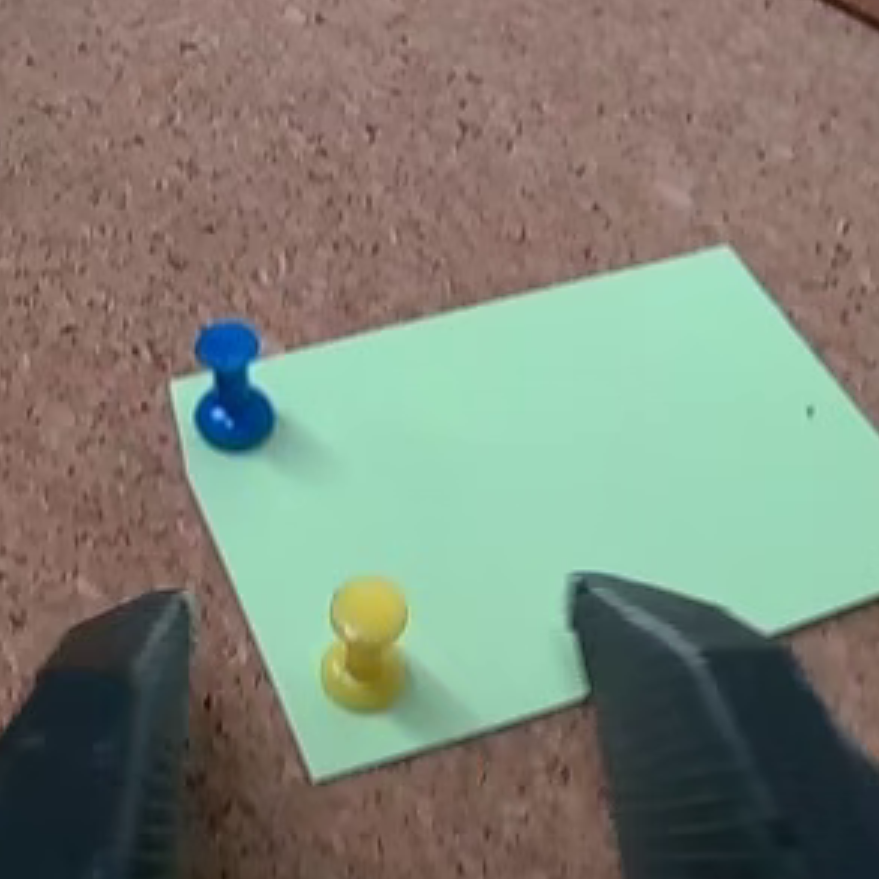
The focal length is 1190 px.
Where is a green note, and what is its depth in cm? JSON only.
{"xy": [568, 490], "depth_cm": 12.9}
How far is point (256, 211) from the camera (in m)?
0.16
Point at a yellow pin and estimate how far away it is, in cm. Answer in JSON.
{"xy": [364, 637], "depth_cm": 10.3}
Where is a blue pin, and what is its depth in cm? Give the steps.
Position in the image: (229, 388)
Opposite edges: (235, 319), (235, 451)
Apparent size = 451 - 319 = 132 px
Physical size ≈ 1.5 cm
Depth = focal length * physical size / apparent size = 1190 * 1.5 / 132 = 13.5 cm
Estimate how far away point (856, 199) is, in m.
0.17
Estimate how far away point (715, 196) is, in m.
0.16
